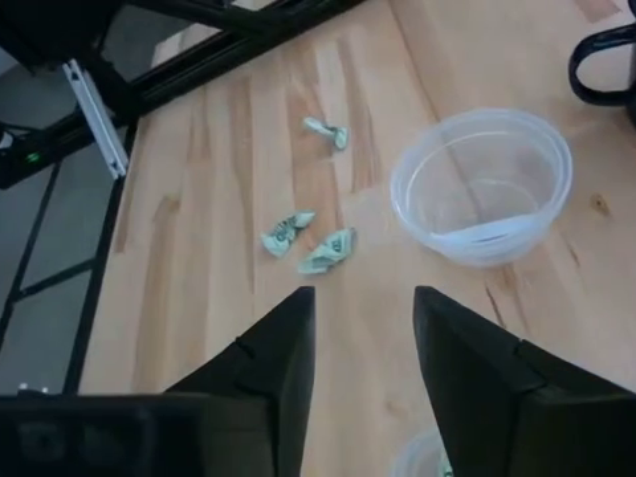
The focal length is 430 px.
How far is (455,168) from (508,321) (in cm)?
11.4

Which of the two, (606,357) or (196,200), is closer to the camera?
(606,357)

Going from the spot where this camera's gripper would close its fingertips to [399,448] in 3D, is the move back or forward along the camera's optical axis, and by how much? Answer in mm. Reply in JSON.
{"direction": "forward", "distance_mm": 142}

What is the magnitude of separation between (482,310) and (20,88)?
4362 millimetres

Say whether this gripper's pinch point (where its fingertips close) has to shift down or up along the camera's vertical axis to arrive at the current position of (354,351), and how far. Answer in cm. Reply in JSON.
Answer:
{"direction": "down", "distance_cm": 5.9}

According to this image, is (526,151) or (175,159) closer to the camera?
(526,151)

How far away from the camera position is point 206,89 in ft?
1.919

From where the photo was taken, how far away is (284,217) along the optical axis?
392 mm

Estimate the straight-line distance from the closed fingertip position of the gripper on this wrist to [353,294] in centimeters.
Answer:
21.2

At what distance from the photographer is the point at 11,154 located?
0.689 meters

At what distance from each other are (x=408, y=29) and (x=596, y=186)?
27.2 centimetres

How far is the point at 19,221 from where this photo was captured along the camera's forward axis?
2573 millimetres

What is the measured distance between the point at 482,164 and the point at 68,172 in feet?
9.364

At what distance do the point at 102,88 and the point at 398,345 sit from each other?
0.531 metres

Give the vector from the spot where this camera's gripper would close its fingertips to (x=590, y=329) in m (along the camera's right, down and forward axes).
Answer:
(0.139, 0.033, 0.128)

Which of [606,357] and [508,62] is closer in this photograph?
[606,357]

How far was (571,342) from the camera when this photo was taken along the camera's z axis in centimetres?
23.7

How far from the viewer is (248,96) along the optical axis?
1.733 ft

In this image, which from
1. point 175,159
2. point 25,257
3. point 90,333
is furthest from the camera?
point 25,257

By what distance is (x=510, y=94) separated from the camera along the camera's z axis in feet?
1.137

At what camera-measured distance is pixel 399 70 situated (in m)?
0.425

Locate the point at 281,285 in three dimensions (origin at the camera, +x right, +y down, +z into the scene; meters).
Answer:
(-0.029, 0.038, 0.353)

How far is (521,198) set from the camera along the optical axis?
294 mm

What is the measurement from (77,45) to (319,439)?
544 mm

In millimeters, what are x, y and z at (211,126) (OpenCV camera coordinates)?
(-130, -136, 530)

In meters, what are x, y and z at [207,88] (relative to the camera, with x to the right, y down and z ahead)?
(-0.149, -0.203, 0.585)

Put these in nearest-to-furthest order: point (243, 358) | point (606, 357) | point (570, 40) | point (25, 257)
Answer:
1. point (243, 358)
2. point (606, 357)
3. point (570, 40)
4. point (25, 257)
